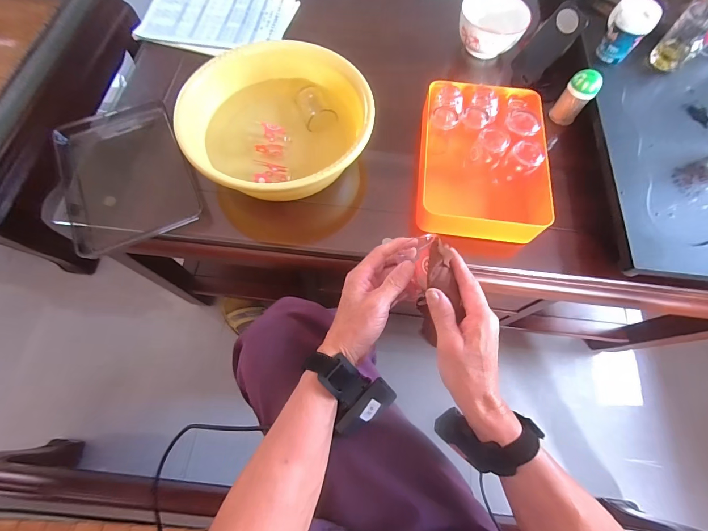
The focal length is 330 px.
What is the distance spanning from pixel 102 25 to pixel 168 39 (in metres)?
0.543

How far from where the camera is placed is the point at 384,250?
0.376m

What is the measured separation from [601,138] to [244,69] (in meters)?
0.607

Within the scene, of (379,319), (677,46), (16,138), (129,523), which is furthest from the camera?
(16,138)

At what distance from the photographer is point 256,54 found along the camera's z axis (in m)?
0.549

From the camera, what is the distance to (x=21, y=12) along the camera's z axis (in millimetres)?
817

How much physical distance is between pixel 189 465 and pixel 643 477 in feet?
3.850

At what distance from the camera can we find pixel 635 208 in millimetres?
487

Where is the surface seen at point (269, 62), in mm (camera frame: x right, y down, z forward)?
(-145, -348, 560)

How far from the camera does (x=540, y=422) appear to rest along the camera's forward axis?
88.4 cm

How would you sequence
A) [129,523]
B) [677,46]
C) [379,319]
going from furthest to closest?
[677,46] > [129,523] > [379,319]

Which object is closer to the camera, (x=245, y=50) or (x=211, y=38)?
(x=245, y=50)

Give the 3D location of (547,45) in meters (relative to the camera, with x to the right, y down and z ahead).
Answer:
(0.337, -0.383, 0.569)

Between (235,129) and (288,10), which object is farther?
(288,10)

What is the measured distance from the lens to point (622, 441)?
35.13 inches

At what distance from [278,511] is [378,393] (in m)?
0.138

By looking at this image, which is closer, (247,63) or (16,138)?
(247,63)

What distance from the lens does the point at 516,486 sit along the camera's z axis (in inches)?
12.45

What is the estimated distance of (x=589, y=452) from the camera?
876mm

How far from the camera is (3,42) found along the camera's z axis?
2.617 feet

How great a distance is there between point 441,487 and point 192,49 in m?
0.860

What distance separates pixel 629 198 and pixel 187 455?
3.540 ft

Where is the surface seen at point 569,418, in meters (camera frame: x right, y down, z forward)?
(0.590, 0.419, 0.894)
